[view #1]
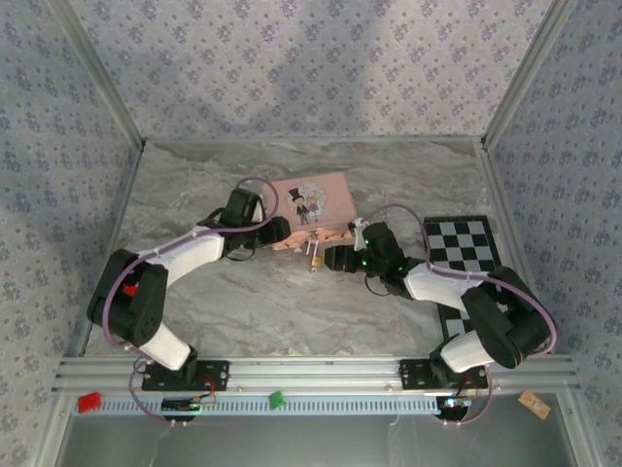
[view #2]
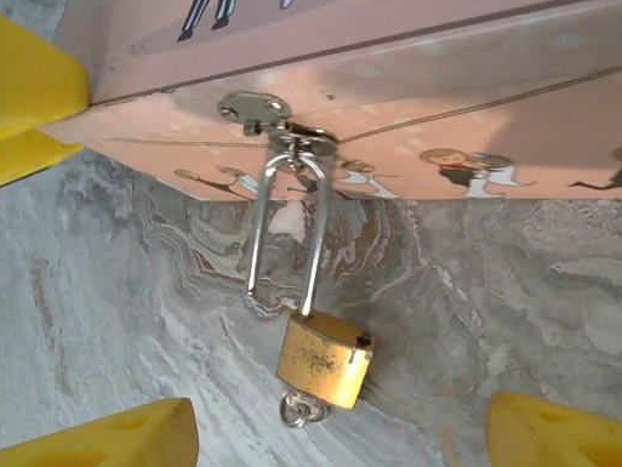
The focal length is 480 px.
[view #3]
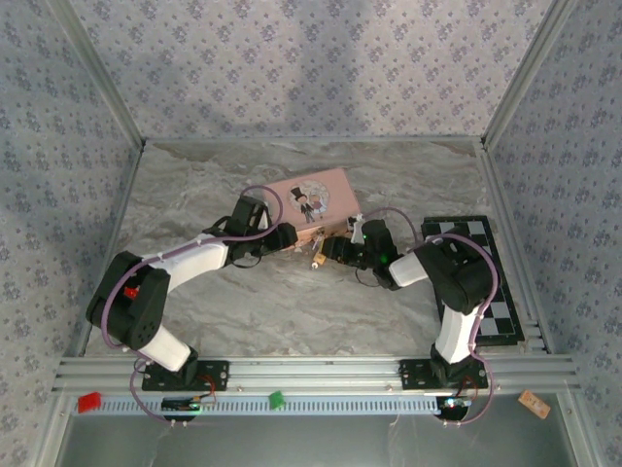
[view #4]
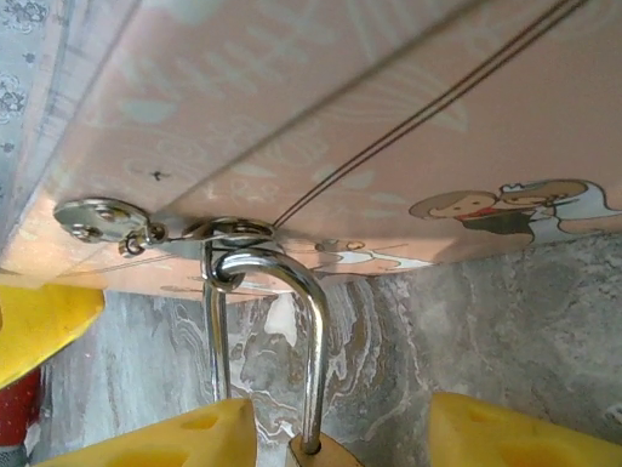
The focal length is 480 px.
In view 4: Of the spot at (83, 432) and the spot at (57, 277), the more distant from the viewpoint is the spot at (83, 432).
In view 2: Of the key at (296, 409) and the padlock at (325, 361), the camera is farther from the key.
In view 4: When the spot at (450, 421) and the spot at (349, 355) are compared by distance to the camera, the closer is the spot at (450, 421).
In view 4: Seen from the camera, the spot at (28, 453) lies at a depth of 498 mm.
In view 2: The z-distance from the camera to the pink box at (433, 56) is 88 mm.
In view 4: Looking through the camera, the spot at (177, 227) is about 93 mm away.
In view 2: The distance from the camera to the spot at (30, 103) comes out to 139 mm.
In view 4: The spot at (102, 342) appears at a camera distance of 360 mm.
